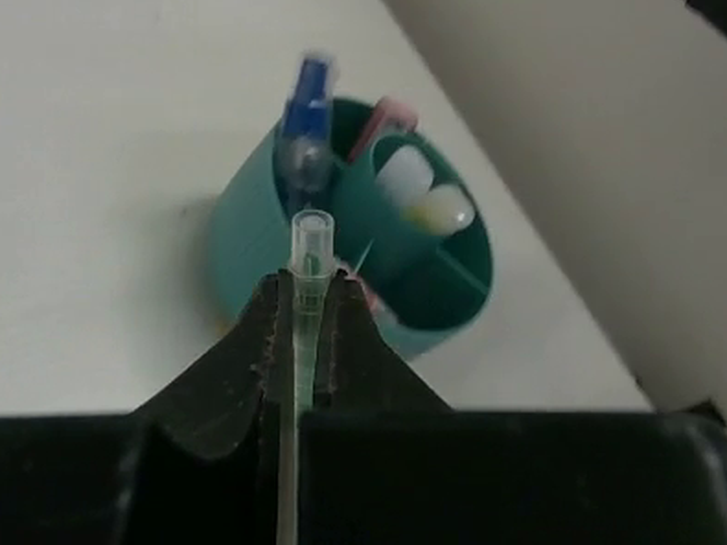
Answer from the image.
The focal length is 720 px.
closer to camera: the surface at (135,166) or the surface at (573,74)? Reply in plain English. Of the two, the surface at (135,166) and the surface at (573,74), the one nearest the camera is the surface at (135,166).
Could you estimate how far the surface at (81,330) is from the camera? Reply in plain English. The camera sees the surface at (81,330) at a depth of 351 millimetres.
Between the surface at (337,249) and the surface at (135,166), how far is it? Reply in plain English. The Euclidean distance from the surface at (135,166) to the surface at (337,249) measures 138 millimetres.
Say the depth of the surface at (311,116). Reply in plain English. Measured from the camera, the surface at (311,116) is 352 millimetres away.
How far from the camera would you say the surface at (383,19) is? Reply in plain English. The distance from the camera to the surface at (383,19) is 672 millimetres.
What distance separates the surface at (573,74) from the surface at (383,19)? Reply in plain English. The estimated distance from the surface at (383,19) to the surface at (573,74) is 185 millimetres.
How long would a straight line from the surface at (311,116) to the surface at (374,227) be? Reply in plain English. The distance of the surface at (311,116) from the surface at (374,227) is about 63 millimetres.
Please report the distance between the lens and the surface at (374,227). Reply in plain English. Along the camera's viewing axis, the surface at (374,227) is 355 millimetres out.
